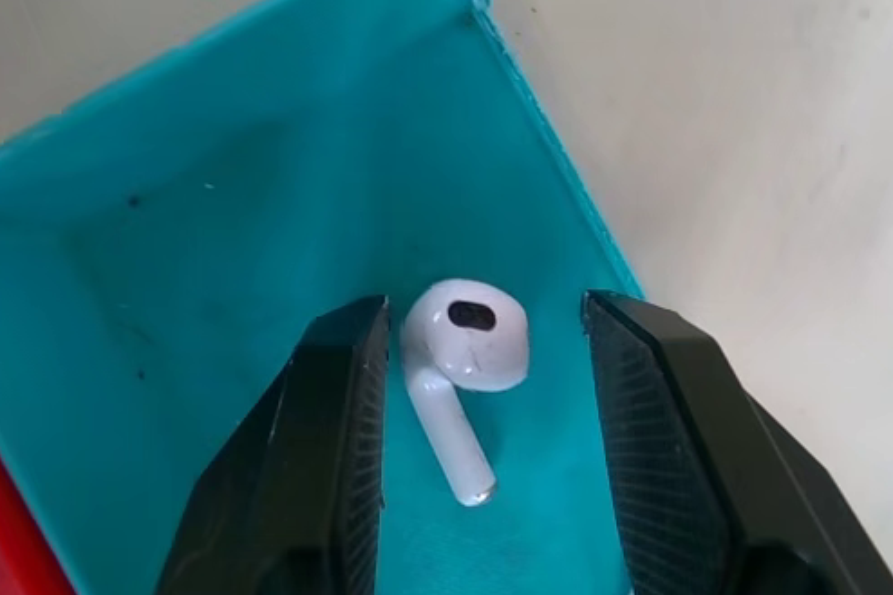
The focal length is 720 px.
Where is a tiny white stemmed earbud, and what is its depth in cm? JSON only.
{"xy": [465, 360], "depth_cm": 9.7}
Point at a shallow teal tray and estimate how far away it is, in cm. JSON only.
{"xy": [152, 275], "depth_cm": 10.5}
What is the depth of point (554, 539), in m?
0.105
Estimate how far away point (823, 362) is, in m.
0.114
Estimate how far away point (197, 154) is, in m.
0.103
